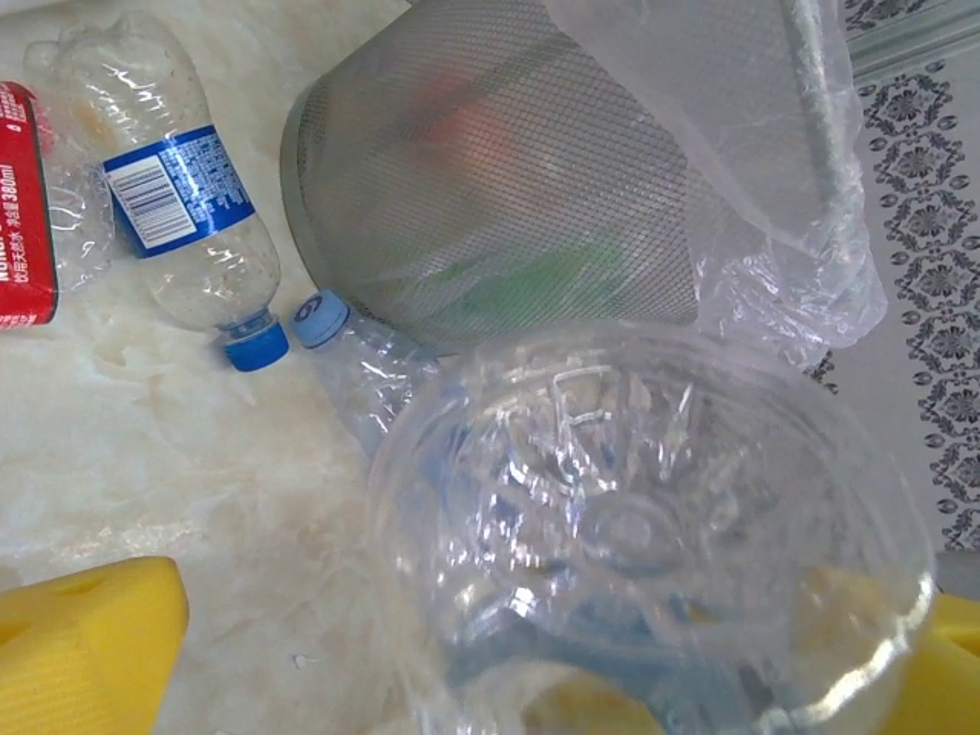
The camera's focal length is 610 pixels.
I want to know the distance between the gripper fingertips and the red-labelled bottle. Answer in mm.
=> 212
